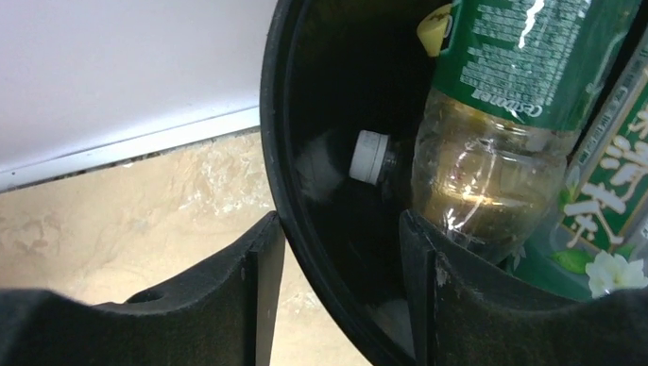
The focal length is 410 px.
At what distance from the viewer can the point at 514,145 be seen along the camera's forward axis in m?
0.143

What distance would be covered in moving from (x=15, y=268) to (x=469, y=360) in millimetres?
540

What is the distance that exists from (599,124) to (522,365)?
0.436 feet

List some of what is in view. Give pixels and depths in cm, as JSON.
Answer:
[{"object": "green-labelled bottle", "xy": [505, 55], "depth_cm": 13.3}]

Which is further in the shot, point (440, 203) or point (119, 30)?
point (119, 30)

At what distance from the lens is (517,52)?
13.0cm

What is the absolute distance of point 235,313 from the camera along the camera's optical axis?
0.273ft

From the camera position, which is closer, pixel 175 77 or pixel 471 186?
pixel 471 186

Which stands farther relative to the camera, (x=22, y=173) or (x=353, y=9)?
(x=22, y=173)

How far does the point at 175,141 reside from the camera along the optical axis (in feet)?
1.470

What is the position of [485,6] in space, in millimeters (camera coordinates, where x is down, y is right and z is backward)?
(-60, 55, -134)

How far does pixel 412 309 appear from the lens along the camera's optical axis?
121 millimetres

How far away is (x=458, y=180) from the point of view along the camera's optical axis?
15.5cm

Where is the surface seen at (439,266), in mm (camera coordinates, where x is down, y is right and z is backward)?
(19, 26, -90)

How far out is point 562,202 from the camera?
0.521ft

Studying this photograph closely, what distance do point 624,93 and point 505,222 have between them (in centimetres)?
6.4

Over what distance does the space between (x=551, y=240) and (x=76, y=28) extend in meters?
0.297

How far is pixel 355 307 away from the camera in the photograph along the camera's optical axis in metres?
0.132
